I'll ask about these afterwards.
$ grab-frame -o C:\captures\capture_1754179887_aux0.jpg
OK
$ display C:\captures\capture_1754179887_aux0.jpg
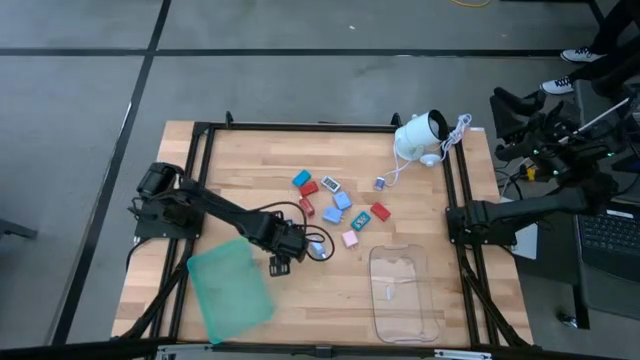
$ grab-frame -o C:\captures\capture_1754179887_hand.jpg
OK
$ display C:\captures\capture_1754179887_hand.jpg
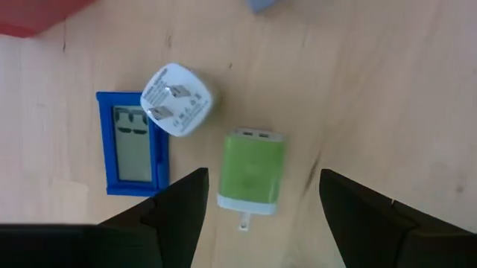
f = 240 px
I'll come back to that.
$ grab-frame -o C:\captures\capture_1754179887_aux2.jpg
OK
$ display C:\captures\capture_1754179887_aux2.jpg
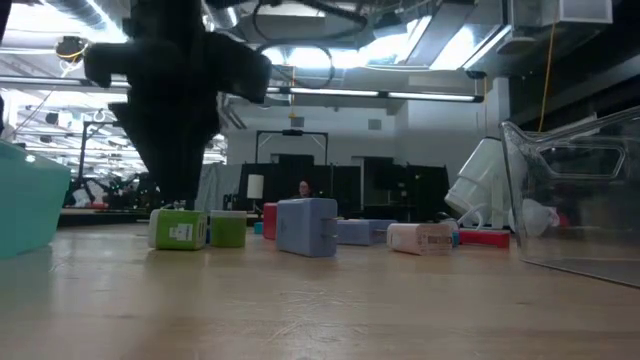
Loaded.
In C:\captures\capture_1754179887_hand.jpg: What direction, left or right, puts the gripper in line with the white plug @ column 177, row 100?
left
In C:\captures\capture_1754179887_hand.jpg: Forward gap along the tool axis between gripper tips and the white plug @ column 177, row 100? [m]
0.014 meters
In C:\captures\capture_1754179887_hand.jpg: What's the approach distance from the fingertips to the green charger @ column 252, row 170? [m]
0.014 meters
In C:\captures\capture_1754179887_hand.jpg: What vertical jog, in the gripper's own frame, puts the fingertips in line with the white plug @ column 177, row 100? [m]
0.033 meters up
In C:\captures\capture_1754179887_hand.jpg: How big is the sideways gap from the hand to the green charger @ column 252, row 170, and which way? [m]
0.004 meters left
